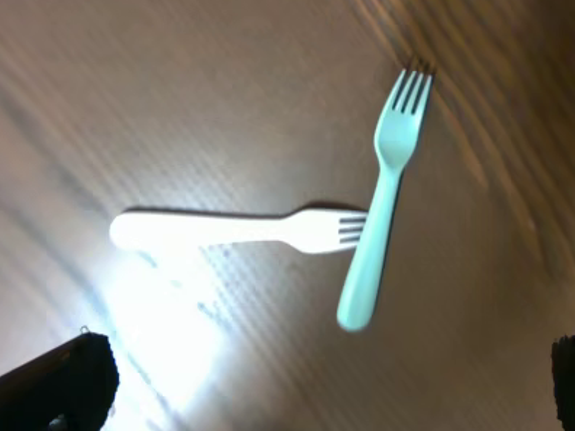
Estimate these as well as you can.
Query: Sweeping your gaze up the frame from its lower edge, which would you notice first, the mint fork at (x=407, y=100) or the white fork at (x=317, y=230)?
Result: the white fork
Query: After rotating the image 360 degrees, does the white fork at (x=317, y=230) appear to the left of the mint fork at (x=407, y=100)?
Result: yes
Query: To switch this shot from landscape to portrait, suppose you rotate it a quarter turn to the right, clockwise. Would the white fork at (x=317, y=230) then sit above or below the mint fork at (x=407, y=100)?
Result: above
